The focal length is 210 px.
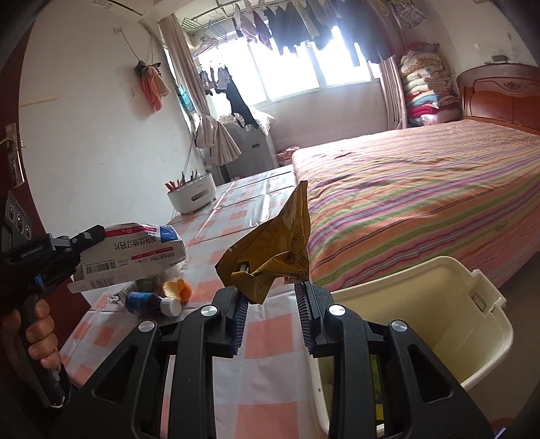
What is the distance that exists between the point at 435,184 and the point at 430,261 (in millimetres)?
282

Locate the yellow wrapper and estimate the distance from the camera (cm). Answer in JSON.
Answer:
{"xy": [270, 257], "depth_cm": 11.2}

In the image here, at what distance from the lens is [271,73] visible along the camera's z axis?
2243 millimetres

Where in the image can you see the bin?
(486, 301)

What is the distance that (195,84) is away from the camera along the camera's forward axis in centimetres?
151.7

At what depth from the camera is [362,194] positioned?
0.456 m

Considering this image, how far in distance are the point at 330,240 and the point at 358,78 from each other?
9.565 ft

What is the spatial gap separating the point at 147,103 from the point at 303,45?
2.149m

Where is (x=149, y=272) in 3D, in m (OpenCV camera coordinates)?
(-0.130, 0.055, 0.189)

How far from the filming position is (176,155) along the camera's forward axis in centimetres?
134.2

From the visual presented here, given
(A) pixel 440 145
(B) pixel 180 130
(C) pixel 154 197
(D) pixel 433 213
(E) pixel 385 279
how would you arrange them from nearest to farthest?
(E) pixel 385 279 → (D) pixel 433 213 → (A) pixel 440 145 → (C) pixel 154 197 → (B) pixel 180 130

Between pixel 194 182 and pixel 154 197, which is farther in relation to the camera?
pixel 154 197

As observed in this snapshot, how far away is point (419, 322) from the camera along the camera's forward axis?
0.213 metres

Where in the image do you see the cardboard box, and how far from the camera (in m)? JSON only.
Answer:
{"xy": [135, 253], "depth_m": 0.186}

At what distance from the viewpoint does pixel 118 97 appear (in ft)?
2.552

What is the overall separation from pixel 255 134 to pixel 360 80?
171.3 centimetres

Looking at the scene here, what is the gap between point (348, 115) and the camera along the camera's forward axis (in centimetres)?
238.3

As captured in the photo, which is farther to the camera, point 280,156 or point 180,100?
point 280,156

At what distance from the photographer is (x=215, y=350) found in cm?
6.4

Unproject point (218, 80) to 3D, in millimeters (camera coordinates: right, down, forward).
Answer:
(-499, -1335, 1598)
